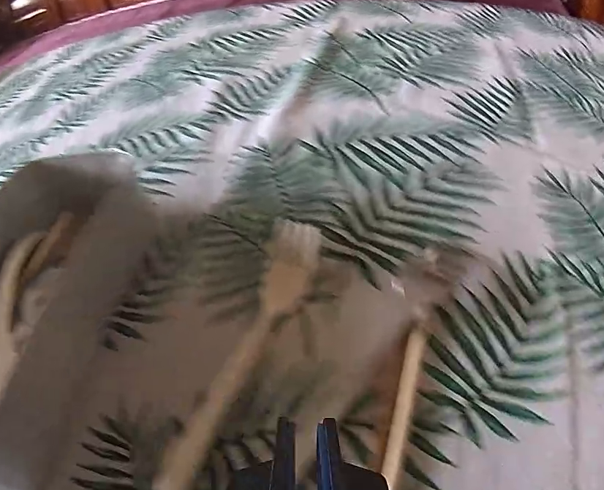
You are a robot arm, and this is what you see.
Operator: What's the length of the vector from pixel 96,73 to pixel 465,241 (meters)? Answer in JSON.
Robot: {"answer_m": 0.511}
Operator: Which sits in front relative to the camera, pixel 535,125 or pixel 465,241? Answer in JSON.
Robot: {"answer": "pixel 465,241"}
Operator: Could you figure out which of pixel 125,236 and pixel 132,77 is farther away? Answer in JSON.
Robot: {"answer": "pixel 132,77"}
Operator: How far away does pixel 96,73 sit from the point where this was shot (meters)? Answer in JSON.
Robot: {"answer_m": 0.522}
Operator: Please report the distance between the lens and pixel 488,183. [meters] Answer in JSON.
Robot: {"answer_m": 0.267}
